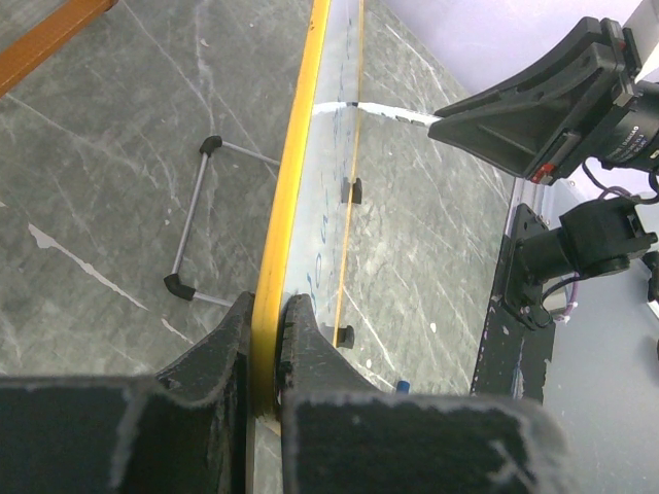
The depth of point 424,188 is 57.5cm.
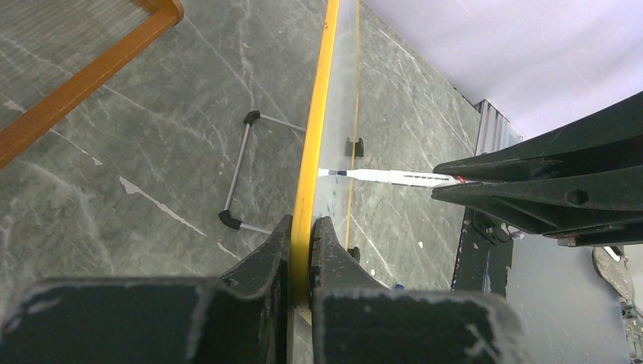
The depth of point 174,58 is 39.1cm.
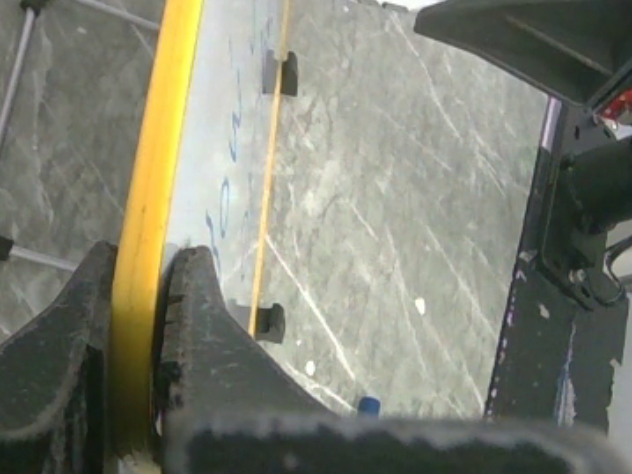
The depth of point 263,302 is 42.7cm.
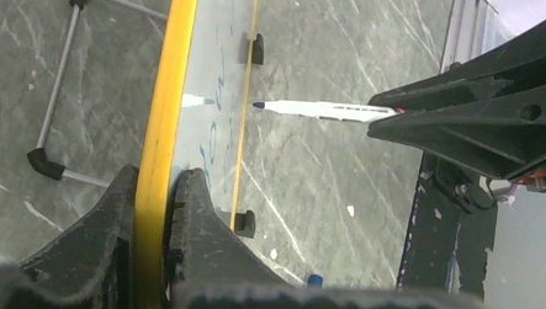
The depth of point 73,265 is 7.6cm.
